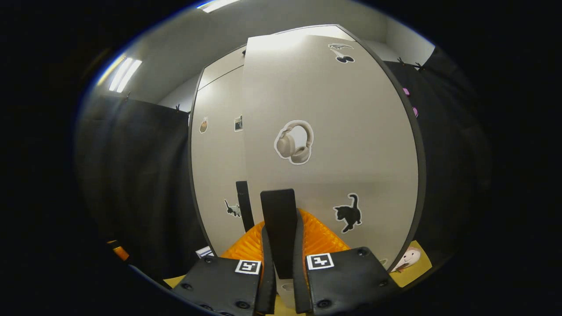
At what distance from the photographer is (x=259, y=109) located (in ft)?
0.634

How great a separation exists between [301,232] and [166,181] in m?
1.114

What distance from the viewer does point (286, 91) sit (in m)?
0.184

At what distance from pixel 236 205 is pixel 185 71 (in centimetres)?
251.3

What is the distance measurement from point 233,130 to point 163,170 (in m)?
0.933

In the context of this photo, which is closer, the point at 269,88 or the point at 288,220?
the point at 288,220

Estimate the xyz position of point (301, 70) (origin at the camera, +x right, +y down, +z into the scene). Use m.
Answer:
(0.032, -0.164, 0.180)

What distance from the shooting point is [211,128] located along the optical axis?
31.0cm

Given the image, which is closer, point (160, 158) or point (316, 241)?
point (316, 241)

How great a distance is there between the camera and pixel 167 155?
78.9 cm

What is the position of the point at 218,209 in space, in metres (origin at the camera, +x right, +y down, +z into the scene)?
(-0.156, 0.133, 0.303)

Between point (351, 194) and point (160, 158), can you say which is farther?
point (160, 158)

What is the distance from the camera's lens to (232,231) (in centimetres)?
28.9

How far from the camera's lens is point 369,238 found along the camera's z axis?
145 millimetres

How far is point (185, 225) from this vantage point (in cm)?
83.7

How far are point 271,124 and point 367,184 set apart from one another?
157mm

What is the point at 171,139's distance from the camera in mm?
800

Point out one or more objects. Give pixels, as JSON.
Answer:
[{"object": "small sticker", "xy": [406, 259]}]
